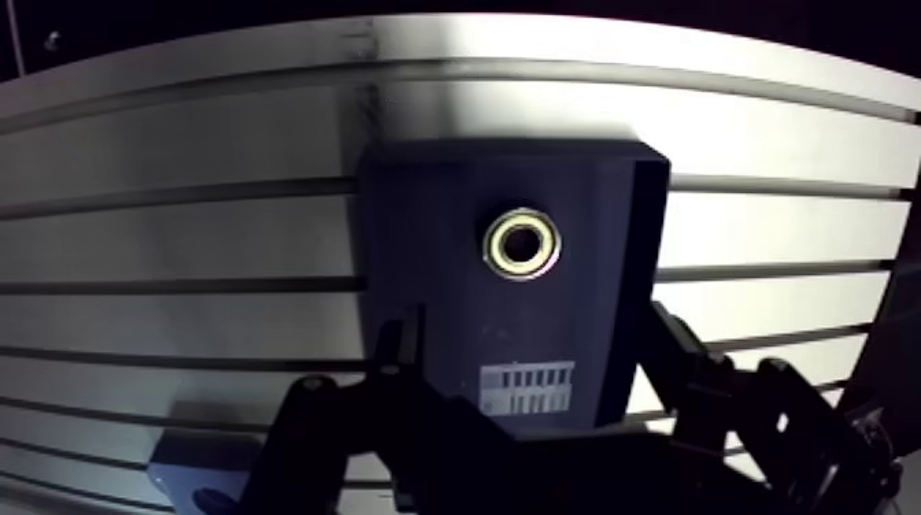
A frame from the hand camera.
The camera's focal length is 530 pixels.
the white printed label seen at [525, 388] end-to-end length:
5 cm
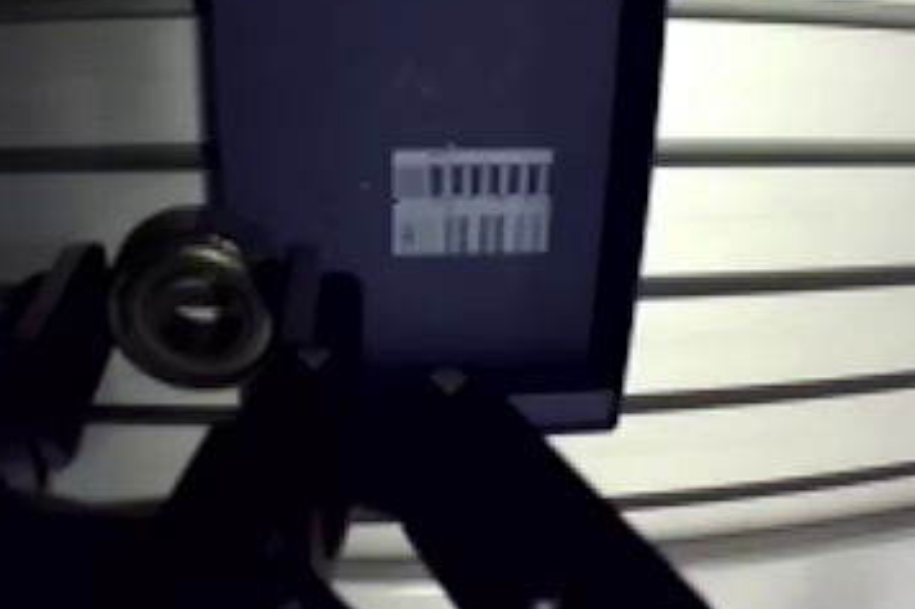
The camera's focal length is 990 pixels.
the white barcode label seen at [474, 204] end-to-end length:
5 cm
